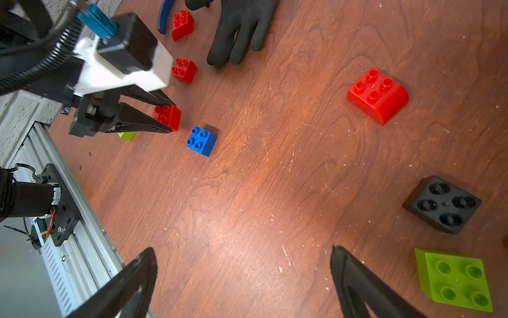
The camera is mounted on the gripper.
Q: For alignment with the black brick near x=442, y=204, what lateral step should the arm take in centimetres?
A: 15.9 centimeters to the right
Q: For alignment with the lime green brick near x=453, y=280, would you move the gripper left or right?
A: right
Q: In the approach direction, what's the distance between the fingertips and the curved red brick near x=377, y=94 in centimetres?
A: roughly 12.2 centimeters
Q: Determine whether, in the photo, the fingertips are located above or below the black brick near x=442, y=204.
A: below
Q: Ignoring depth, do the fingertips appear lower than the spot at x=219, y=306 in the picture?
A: no
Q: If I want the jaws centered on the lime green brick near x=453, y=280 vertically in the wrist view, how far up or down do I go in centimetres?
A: 4.6 centimeters down
